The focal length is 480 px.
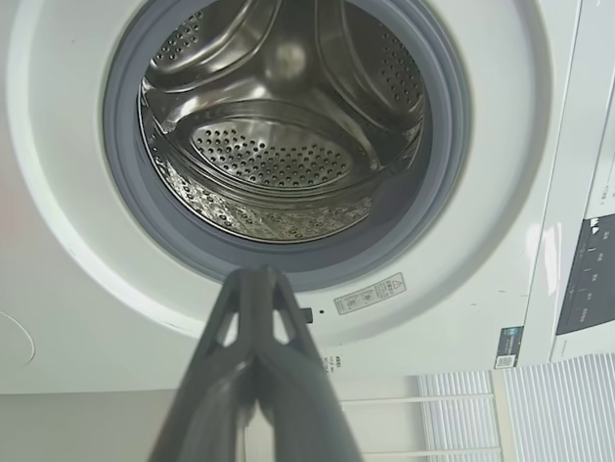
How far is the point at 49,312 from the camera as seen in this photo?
21.41 inches

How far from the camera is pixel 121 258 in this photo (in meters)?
0.523

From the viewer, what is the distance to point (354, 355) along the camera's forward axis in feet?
1.894

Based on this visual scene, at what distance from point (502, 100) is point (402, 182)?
119 mm

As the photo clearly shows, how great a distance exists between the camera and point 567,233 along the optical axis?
1.637 ft

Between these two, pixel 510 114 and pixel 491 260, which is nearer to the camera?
pixel 510 114

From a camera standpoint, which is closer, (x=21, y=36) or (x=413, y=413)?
(x=21, y=36)

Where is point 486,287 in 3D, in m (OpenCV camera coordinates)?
(0.190, 0.061, 0.526)

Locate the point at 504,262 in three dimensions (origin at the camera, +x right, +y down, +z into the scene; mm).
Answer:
(202, 34, 511)

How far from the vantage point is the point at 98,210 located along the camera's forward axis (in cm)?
49.2

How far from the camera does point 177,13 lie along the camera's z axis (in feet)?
1.317

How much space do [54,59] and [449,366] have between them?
535 mm

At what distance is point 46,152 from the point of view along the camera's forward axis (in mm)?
457

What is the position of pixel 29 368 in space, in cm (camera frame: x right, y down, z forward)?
(-36.6, 18.1, 59.9)

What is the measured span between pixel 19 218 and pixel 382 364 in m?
0.440

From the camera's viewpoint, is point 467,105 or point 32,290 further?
point 32,290

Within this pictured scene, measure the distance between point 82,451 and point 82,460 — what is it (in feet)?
0.054

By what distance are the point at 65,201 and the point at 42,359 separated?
0.785ft

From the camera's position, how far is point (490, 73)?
42.4 cm

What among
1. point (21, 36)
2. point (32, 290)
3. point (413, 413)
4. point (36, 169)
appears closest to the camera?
point (21, 36)

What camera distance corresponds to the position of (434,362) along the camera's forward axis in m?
0.584

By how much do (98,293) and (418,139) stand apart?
1.253 ft

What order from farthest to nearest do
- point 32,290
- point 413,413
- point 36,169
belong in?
1. point 413,413
2. point 32,290
3. point 36,169
